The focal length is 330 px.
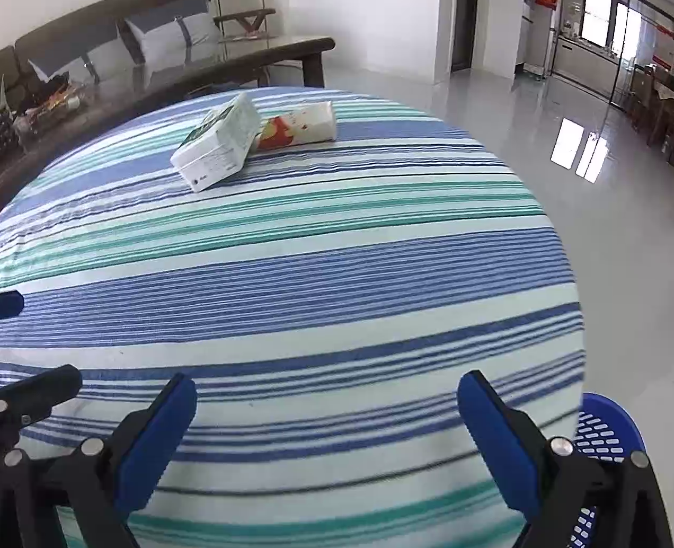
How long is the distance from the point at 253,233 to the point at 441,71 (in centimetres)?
260.9

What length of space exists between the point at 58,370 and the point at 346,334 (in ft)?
0.462

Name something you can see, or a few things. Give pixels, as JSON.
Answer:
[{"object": "blue perforated basket", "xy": [600, 438]}, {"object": "cluttered side table", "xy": [7, 124]}]

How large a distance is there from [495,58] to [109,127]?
142.70 inches

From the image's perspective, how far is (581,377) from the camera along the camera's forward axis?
0.131 m

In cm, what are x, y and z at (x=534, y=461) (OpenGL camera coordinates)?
(5.0, -4.6, -6.1)

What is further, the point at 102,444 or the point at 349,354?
the point at 349,354

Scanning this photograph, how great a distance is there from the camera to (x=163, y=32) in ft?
4.498

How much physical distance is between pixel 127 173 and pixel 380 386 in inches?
12.93

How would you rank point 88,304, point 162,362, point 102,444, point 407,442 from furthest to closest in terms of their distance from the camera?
point 88,304, point 162,362, point 407,442, point 102,444

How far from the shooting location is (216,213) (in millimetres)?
225

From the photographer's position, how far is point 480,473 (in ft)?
0.349

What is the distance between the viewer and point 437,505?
9.9 centimetres

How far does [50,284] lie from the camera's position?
0.180 m

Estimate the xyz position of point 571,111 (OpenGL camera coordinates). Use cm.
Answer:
(224.7, 157.9, -222.3)

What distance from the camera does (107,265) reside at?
0.191 meters

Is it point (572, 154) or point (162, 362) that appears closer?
point (162, 362)

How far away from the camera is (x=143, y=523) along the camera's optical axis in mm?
87
